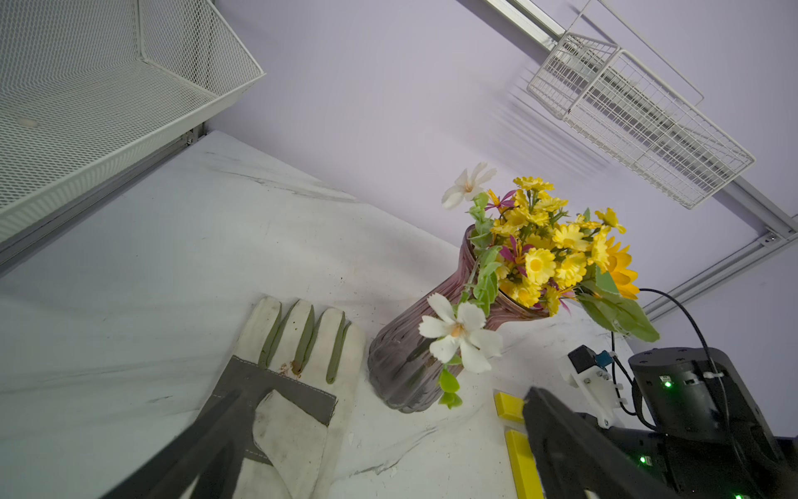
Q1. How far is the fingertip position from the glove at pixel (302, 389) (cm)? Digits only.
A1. 25

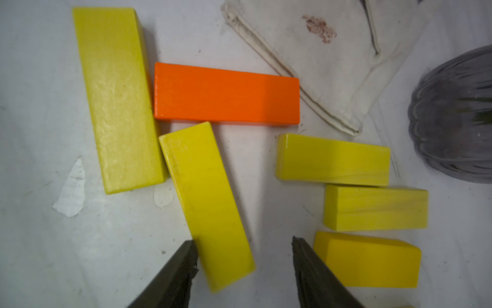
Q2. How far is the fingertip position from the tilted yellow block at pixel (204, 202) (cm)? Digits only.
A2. 3

